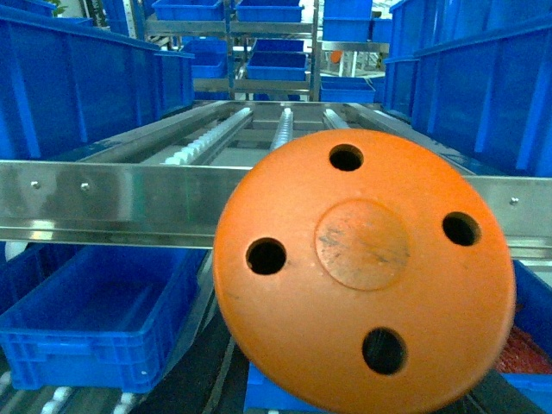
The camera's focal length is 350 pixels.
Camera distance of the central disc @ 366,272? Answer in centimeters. 7.3
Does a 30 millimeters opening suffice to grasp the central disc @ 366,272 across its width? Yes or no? Yes
